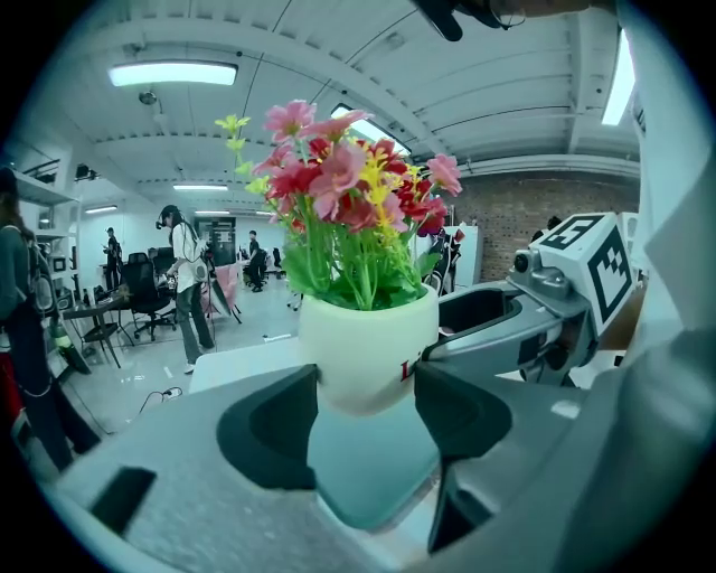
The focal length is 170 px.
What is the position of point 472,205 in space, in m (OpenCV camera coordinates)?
(1.870, -1.341, 2.451)

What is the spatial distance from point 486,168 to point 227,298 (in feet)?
14.166

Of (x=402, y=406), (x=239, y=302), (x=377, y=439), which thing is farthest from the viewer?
(x=239, y=302)

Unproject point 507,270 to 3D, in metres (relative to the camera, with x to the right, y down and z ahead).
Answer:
(2.257, -0.208, 2.179)

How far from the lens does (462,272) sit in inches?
86.23

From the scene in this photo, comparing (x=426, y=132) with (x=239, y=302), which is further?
(x=239, y=302)

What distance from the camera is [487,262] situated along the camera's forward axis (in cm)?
241.4

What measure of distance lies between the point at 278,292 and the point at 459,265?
3974 mm

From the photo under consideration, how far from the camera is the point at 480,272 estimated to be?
97.26 inches

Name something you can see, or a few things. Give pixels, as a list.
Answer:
- pot [365,355]

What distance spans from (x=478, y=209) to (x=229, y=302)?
418.8 centimetres

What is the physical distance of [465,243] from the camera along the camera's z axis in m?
2.112

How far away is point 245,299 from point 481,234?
15.088 ft

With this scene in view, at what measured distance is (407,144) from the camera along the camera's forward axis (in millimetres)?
2157

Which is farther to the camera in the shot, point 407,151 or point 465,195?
point 465,195

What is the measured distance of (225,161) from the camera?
234.9cm

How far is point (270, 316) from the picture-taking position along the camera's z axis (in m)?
2.567

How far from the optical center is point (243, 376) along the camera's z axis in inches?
11.91
